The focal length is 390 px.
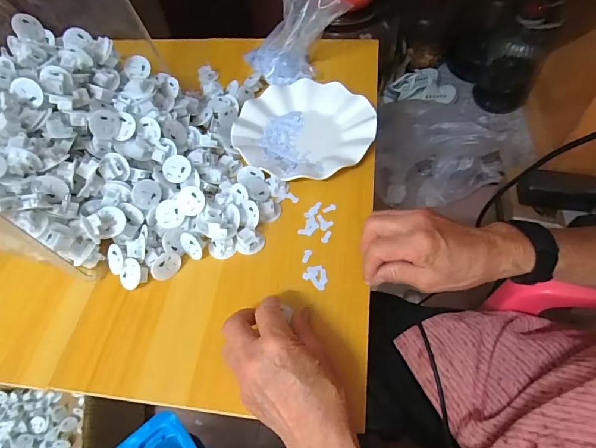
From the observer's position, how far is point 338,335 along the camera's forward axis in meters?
0.374

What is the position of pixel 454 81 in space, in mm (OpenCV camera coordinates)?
(524, -476, 1297)

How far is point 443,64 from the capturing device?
4.319 ft

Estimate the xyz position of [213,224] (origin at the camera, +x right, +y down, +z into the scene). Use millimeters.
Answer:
(-91, 1, 417)

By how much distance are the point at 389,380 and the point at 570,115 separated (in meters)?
0.998

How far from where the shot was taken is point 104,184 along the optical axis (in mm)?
421

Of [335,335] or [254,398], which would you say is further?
[335,335]

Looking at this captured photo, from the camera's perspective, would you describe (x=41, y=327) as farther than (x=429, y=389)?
No

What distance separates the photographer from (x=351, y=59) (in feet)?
2.166

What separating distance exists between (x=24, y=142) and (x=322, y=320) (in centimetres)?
35.1

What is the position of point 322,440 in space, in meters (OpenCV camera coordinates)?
(0.017, 0.151, 0.269)

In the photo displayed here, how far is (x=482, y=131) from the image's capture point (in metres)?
0.821

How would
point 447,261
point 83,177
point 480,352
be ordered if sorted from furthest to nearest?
1. point 480,352
2. point 83,177
3. point 447,261

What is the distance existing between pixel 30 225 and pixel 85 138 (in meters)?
0.121

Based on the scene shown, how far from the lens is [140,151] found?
452 millimetres

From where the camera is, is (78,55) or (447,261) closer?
(447,261)

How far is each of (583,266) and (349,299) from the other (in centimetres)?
21.7

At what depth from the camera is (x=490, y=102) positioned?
118.4cm

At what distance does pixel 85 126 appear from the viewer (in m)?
0.434

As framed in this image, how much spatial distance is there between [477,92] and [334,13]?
37.21 inches

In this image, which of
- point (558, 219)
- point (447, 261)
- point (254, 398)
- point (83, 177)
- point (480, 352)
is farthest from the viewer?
point (558, 219)

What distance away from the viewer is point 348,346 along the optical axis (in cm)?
36.9

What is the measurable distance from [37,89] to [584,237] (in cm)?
58.1
